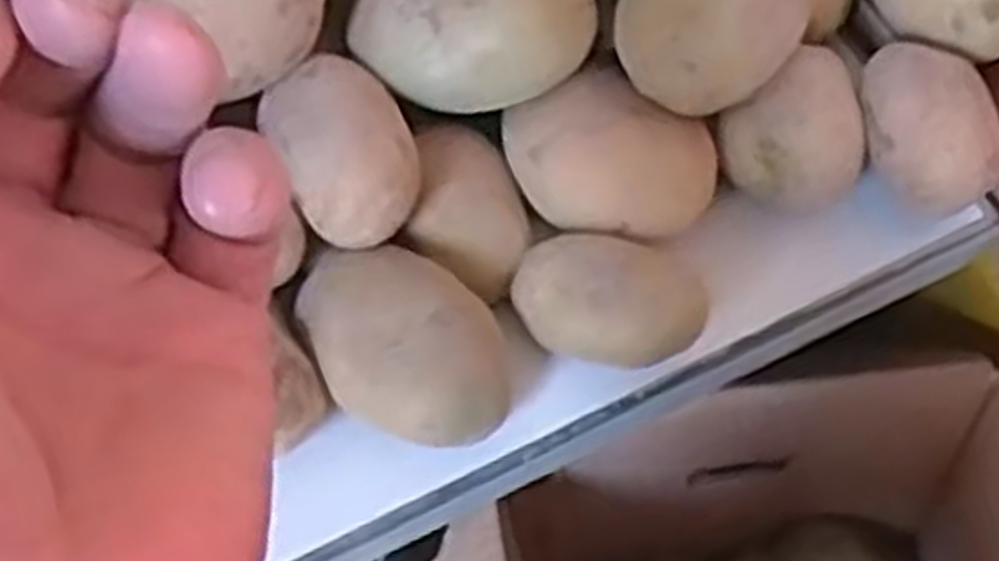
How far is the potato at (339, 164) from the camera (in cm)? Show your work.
Opposite edges: (300, 64), (390, 238)
Physical span: about 6.8 cm
Span in the image = sqrt((390 - 300)^2 + (238 - 64)^2) = 196 px
Focal length: about 1260 px
Depth = focal length * physical span / span in the image = 1260 * 6.8 / 196 = 43.7 cm
